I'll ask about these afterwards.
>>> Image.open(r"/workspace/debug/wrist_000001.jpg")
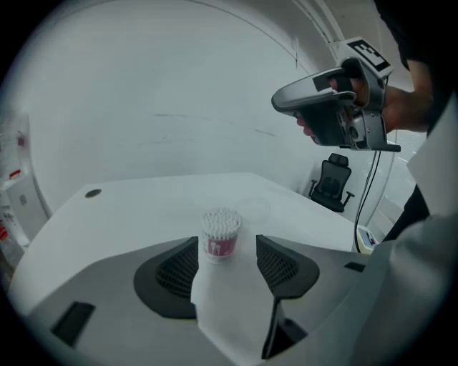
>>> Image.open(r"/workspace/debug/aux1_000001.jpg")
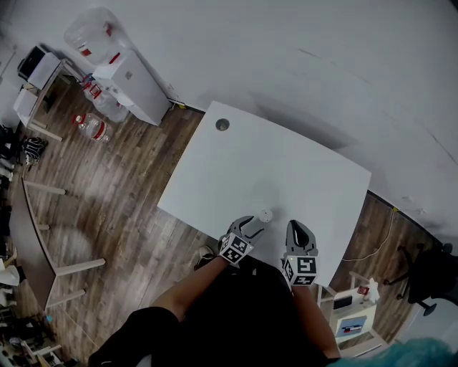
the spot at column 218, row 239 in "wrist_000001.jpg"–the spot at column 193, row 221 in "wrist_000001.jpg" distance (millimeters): 145
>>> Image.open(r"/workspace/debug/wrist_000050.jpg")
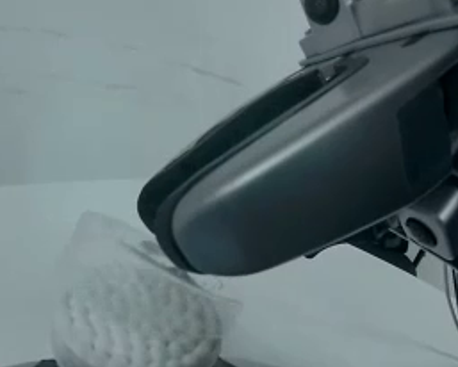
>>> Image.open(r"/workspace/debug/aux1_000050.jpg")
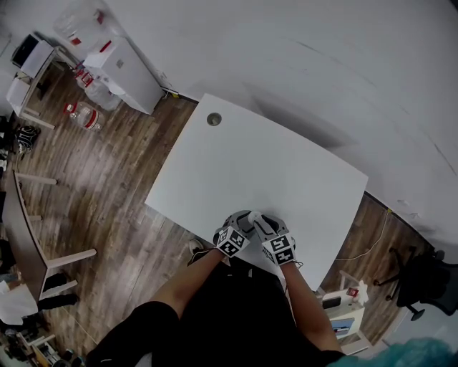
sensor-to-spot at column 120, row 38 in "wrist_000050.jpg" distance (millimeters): 624
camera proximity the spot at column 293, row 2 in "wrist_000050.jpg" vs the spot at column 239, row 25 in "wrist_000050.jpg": spot at column 239, row 25 in "wrist_000050.jpg"
